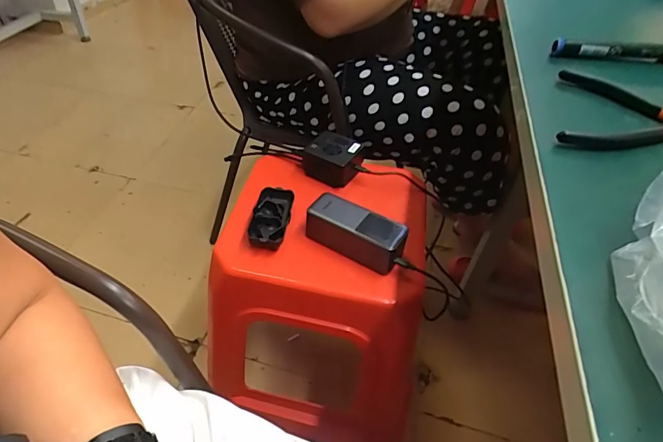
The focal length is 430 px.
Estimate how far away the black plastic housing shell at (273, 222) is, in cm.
62.6
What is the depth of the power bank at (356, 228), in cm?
58.6
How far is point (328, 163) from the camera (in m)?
0.684
